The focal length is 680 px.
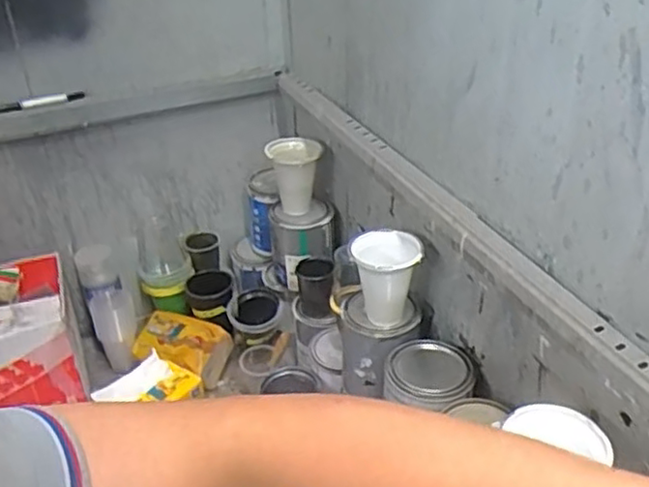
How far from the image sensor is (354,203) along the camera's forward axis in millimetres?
1129

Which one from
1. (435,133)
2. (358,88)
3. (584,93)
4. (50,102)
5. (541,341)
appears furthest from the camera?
(50,102)

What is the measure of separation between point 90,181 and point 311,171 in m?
0.399

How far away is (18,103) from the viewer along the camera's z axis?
111.5 cm

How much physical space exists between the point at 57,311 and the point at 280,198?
41.0cm

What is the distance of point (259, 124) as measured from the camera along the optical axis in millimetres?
1254

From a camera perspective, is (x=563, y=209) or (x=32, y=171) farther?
(x=32, y=171)

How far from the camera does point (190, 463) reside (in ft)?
0.969

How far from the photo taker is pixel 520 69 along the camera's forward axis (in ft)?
2.092

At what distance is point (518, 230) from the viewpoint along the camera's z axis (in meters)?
0.699

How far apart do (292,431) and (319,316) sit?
0.830 meters

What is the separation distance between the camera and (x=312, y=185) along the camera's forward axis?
1.148 m

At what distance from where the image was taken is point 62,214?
47.52 inches

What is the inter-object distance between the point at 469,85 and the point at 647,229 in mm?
267

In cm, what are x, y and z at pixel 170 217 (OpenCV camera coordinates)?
(-28.8, -4.9, 128.9)

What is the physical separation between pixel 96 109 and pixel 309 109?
35.4 cm

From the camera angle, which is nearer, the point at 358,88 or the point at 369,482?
the point at 369,482

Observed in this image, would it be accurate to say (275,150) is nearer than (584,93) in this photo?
No

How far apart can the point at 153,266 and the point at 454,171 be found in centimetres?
65.8

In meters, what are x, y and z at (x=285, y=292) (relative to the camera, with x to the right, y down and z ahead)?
(-0.069, 0.088, 1.220)

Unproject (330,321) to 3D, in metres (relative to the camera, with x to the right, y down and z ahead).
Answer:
(0.010, 0.130, 1.133)

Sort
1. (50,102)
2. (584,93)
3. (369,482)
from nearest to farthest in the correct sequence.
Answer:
(369,482) < (584,93) < (50,102)

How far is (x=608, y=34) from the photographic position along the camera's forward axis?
52.6 cm
